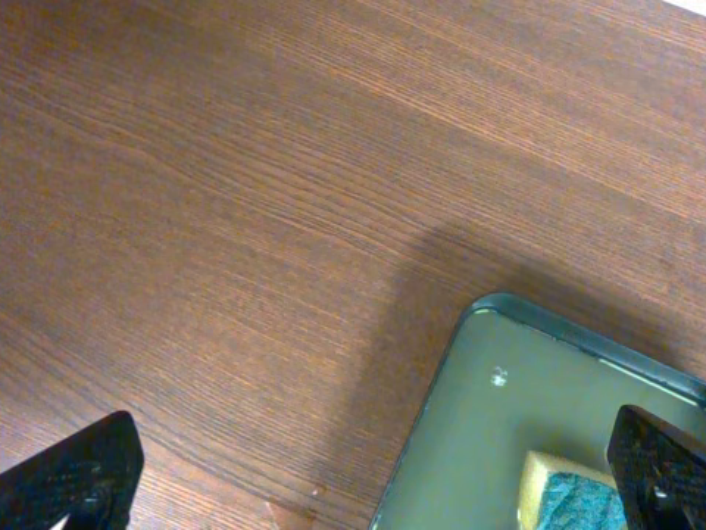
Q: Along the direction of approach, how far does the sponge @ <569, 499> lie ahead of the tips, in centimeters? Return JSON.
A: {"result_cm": 10.6}
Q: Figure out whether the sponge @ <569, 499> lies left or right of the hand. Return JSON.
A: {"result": "right"}
